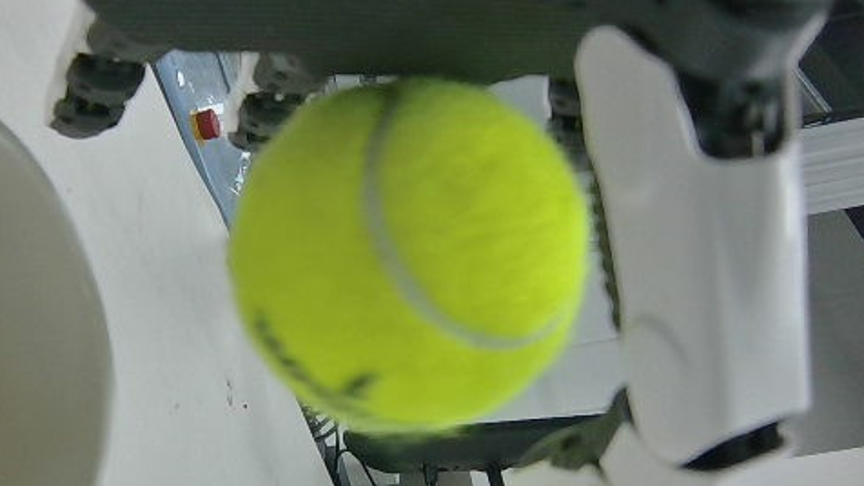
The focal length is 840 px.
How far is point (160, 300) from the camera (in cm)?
50.3
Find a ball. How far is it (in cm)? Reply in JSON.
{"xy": [409, 234], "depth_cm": 10.0}
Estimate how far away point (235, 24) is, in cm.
9.6
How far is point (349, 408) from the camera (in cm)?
12.0
